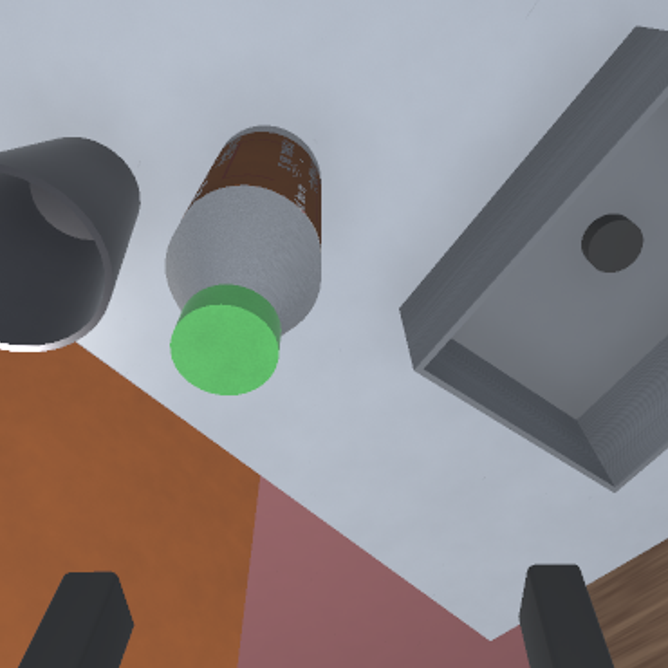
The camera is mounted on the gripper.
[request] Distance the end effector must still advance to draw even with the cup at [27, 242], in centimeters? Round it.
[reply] Approx. 21cm
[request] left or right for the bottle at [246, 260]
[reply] Left
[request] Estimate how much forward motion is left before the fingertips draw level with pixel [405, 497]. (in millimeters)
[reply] Approx. 243mm
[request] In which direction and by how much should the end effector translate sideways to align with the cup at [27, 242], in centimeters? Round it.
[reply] Left: 16cm
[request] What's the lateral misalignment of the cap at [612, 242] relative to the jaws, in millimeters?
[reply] Right: 144mm
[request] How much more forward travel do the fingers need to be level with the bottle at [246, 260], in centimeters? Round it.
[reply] Approx. 10cm
